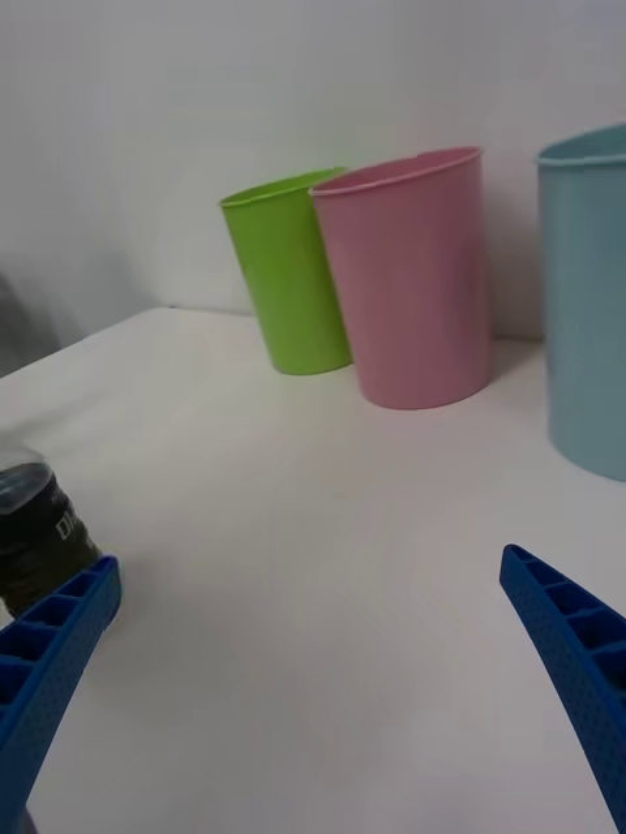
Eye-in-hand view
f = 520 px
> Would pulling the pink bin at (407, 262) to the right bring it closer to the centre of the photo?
no
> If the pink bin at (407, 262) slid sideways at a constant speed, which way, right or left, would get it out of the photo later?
left
